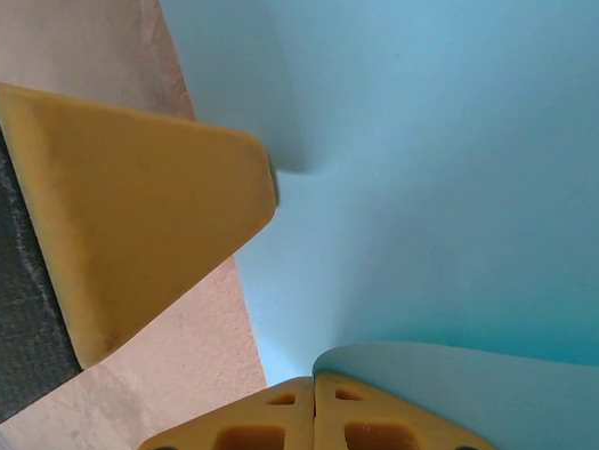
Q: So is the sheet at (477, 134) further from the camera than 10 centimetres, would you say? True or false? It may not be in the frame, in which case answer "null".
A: False.
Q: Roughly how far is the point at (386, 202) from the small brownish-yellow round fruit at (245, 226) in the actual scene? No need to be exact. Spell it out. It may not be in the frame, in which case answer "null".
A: null
